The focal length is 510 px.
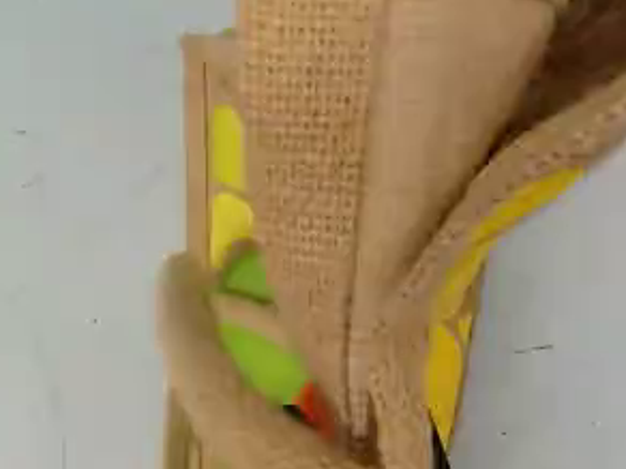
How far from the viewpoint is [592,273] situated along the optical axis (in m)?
0.401

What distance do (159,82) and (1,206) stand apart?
0.165m

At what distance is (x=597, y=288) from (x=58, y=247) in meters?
0.442

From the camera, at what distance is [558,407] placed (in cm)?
41.4

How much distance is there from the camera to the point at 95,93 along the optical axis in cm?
42.1

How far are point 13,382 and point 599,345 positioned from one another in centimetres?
50.5

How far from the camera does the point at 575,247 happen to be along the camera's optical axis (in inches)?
15.75

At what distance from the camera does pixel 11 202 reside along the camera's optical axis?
1.431ft

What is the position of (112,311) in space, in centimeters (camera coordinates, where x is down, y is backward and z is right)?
(6.6, -43.9, -16.8)

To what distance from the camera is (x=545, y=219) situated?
399 mm

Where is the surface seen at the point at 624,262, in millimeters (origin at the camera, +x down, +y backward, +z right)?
(22, -398, 252)

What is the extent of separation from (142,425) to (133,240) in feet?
0.536

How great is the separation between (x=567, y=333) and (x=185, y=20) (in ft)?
1.266

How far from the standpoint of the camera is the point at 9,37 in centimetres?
42.2

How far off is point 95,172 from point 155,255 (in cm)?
7.8

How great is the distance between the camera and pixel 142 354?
440 millimetres

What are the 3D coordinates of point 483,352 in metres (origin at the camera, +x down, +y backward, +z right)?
(0.099, -0.412, 0.142)

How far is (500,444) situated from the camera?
1.377 ft
